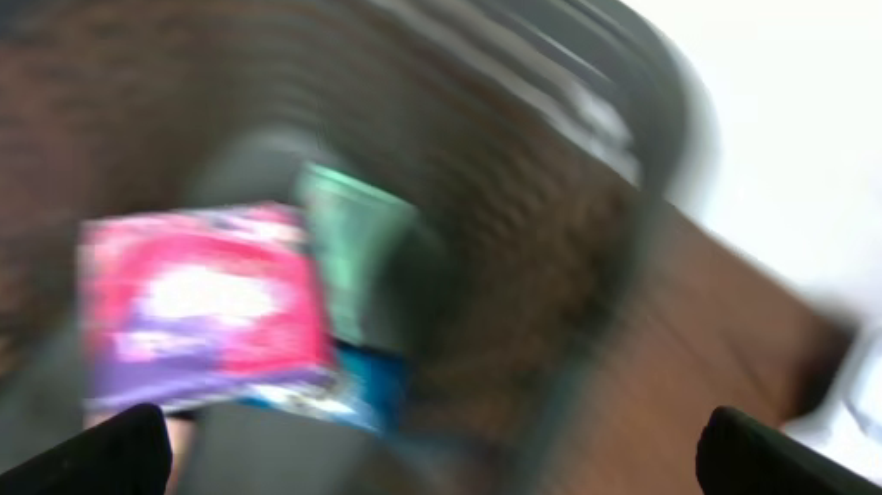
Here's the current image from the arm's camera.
### Which of the green packet at (359,219) and the red-and-purple packet at (202,302) has the smaller distance to the fingertips?
the red-and-purple packet

